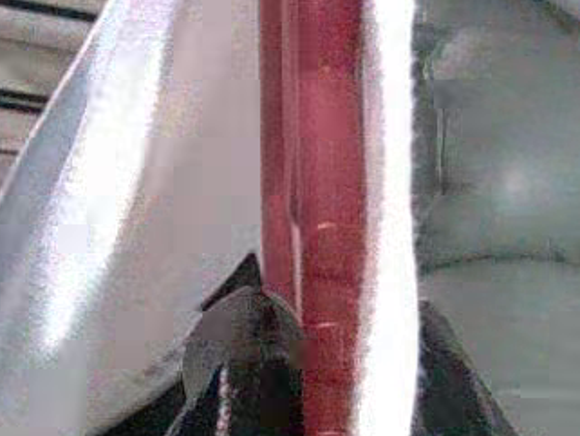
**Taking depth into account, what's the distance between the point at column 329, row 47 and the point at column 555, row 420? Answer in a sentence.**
The Euclidean distance from the point at column 329, row 47 to the point at column 555, row 420 measures 53.8 cm.

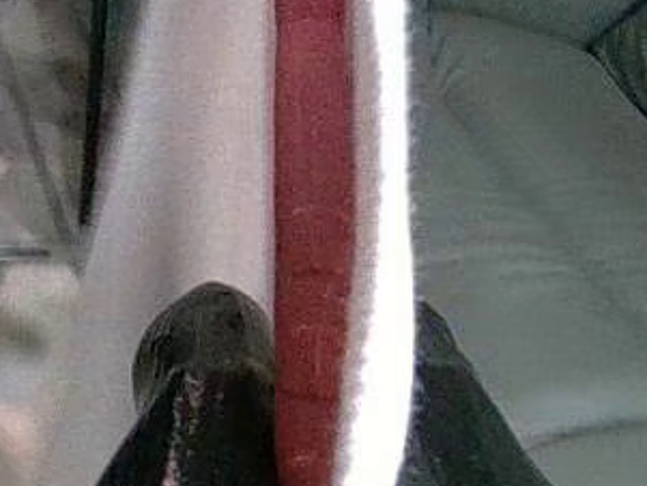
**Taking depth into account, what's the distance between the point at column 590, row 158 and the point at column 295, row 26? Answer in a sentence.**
The Euclidean distance from the point at column 590, row 158 to the point at column 295, row 26 measures 87.7 cm.

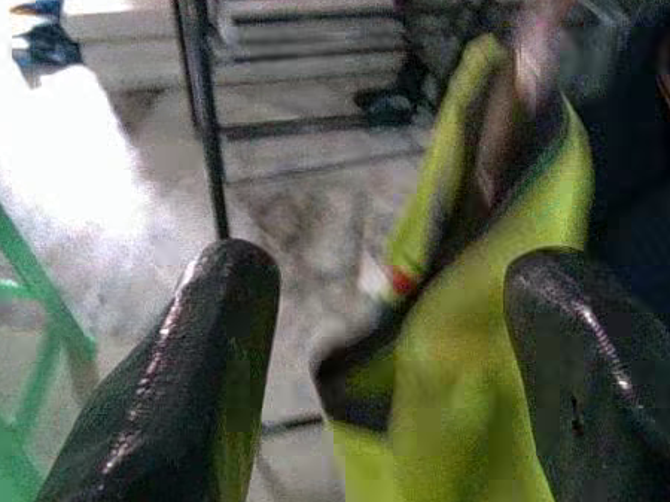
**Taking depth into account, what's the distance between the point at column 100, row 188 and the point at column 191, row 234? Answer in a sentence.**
The Euclidean distance from the point at column 100, row 188 to the point at column 191, row 234 measures 24.5 cm.

